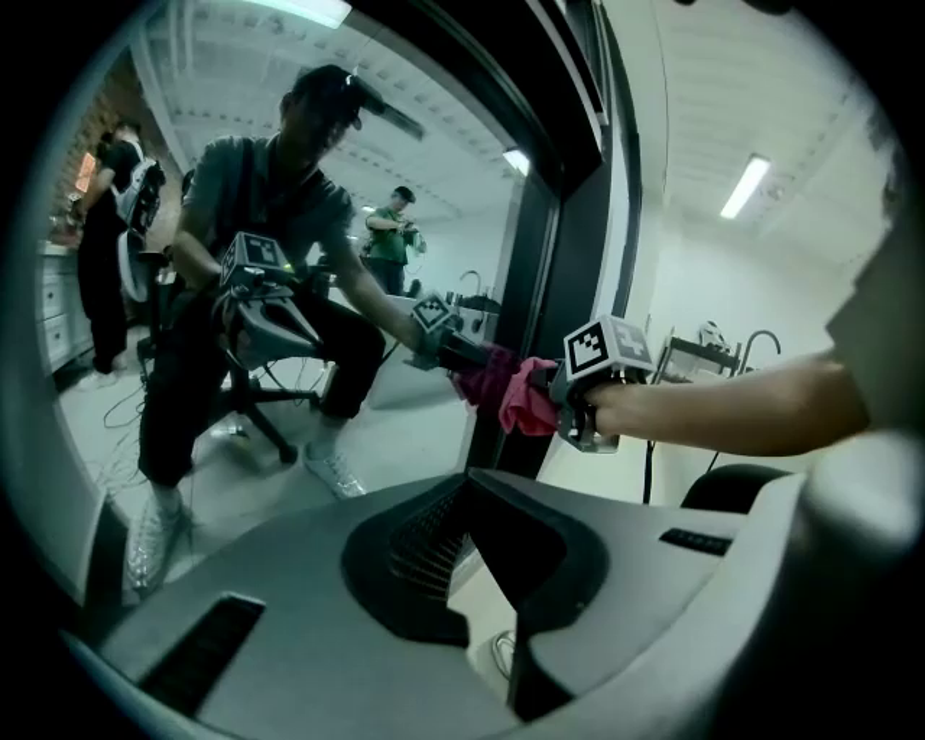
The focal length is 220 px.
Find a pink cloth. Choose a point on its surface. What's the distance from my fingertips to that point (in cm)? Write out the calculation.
Where the fingertips would meet: pixel (480, 466), depth ≈ 11.0 cm
Pink cloth: pixel (528, 406), depth ≈ 34.4 cm
Ahead = object depth − fingertip depth = 34.4 − 11.0 = 23.4 cm
Right of the fingertips ≈ 9.4 cm
Down from the fingertips ≈ 1.3 cm
Distance = √(ahead² + right² + down²) = √(23.4² + 9.4² + 1.3²) = 25.3 cm
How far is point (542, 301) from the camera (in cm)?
41.5
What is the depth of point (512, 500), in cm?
7.5
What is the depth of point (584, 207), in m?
0.33
